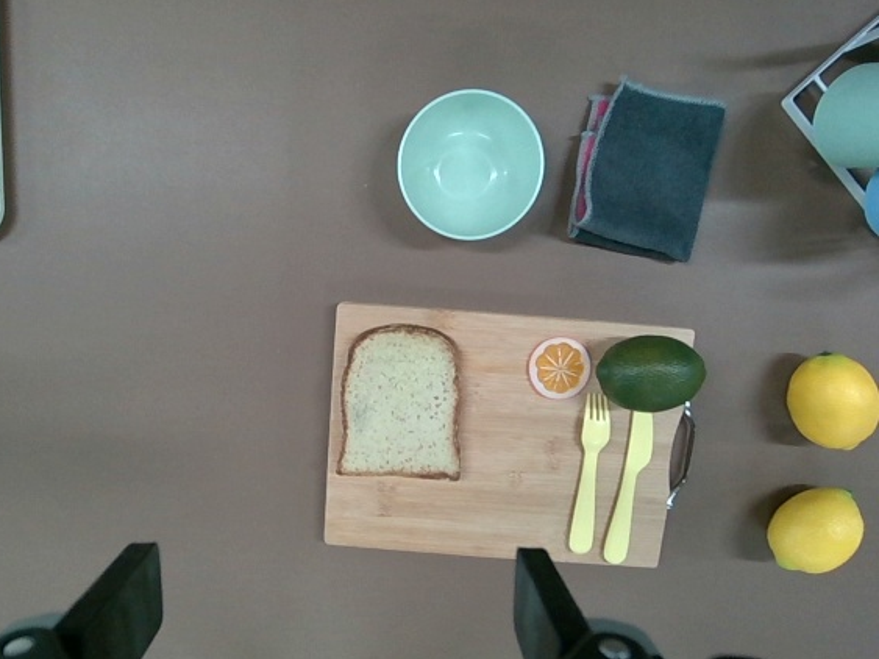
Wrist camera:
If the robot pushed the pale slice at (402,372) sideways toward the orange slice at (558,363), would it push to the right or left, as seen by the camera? right
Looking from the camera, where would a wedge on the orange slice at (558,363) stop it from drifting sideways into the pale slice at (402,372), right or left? left
